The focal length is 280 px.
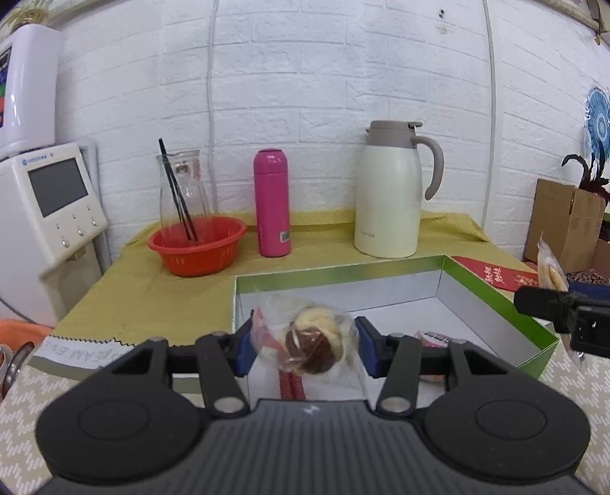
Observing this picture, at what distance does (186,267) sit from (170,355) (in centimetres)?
38.5

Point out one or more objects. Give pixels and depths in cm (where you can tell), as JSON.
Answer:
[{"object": "white dispenser", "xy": [42, 213]}, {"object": "pink bottle", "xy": [273, 204], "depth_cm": 50.3}, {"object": "pink snack packet", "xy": [433, 338], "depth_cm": 24.9}, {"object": "cream thermos jug", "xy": [393, 190], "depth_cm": 49.0}, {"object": "red basket", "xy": [198, 250], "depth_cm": 41.0}, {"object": "open green box", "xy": [492, 293], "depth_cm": 27.8}]

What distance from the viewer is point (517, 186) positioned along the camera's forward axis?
639mm

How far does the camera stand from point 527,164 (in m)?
0.62

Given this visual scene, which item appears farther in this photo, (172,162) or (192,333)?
(172,162)

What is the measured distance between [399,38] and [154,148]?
0.58 meters

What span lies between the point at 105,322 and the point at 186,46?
543 mm

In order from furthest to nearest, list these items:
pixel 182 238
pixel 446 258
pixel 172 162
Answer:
pixel 182 238 > pixel 172 162 > pixel 446 258

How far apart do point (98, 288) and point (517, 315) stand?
62.3cm

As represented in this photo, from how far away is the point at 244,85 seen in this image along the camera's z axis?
48.7cm

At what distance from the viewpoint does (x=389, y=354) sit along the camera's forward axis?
10.1cm

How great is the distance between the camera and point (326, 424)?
0.05m

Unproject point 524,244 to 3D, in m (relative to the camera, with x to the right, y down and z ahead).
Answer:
(0.665, -0.027, 0.718)

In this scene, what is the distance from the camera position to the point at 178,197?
0.43 meters

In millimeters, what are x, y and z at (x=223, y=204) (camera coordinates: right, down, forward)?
(-193, -104, 578)

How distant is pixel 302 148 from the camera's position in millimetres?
555

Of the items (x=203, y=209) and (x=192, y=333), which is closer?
(x=192, y=333)

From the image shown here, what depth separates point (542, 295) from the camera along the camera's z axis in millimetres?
126
